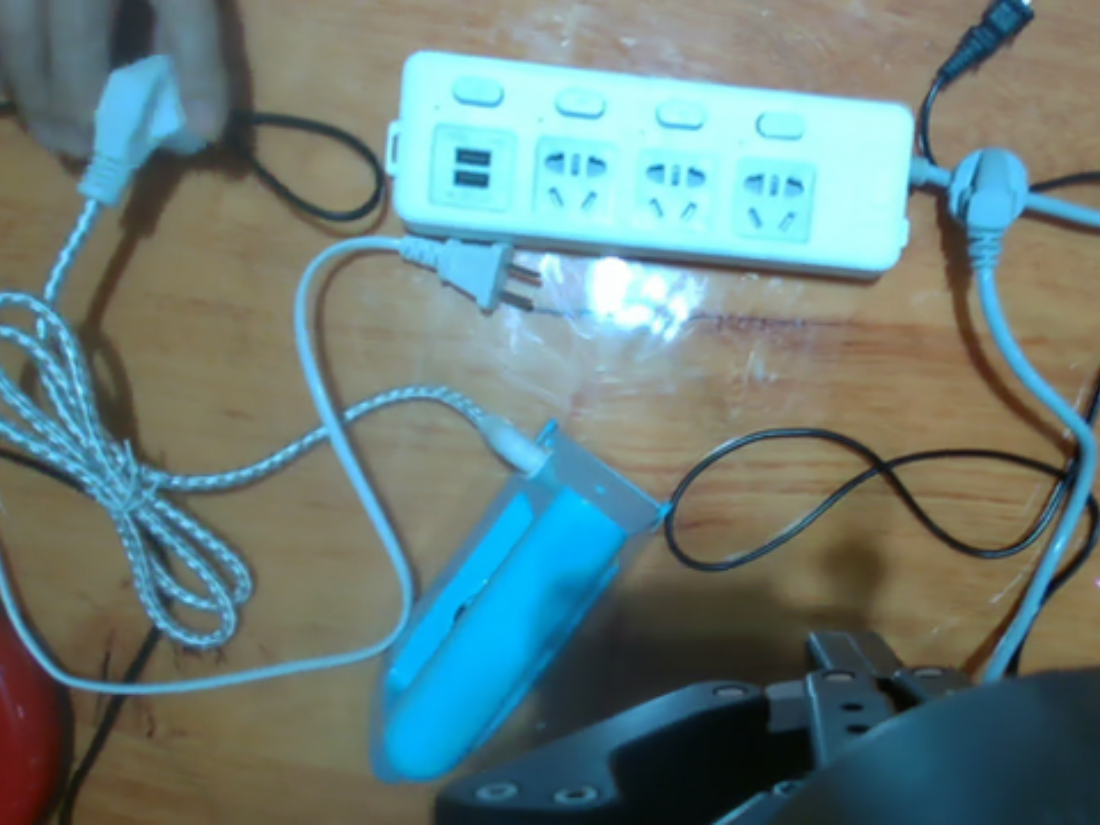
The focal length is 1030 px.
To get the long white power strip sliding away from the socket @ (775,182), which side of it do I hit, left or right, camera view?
Right.
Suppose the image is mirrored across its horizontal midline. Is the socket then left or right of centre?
Right.
